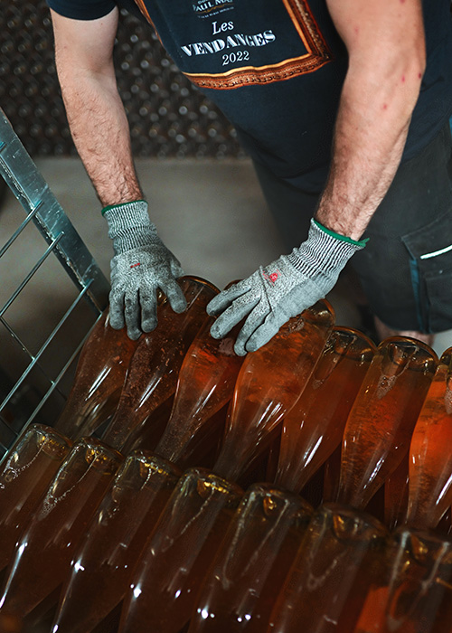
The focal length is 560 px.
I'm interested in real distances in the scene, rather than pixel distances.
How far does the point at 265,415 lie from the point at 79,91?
31.9 inches

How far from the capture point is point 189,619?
1.37ft

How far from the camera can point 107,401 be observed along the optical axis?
2.07 ft

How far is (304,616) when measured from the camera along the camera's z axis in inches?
14.6

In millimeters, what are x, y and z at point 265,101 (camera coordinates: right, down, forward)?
(69, -378, 987)

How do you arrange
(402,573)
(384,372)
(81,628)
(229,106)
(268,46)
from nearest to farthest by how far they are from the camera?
(402,573) → (81,628) → (384,372) → (268,46) → (229,106)

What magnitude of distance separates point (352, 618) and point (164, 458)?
0.62 ft

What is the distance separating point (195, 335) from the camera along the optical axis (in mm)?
615

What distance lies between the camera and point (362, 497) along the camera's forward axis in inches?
19.3

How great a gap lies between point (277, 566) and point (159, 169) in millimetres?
1907

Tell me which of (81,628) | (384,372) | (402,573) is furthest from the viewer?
(384,372)

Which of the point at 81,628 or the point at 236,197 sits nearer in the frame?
the point at 81,628

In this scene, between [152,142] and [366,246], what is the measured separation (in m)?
1.15

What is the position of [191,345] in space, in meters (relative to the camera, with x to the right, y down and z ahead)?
(-0.04, 0.03, 0.59)

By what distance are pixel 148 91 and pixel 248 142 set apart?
2.62ft

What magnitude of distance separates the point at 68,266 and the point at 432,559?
23.2 inches

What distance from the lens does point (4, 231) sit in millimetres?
2033

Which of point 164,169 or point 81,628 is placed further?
point 164,169

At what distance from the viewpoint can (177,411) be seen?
57 cm

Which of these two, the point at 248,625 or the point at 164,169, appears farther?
the point at 164,169

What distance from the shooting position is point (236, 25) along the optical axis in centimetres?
84

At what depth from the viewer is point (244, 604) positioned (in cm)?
39

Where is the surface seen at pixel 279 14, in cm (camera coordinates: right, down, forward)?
(8, -44, 81)
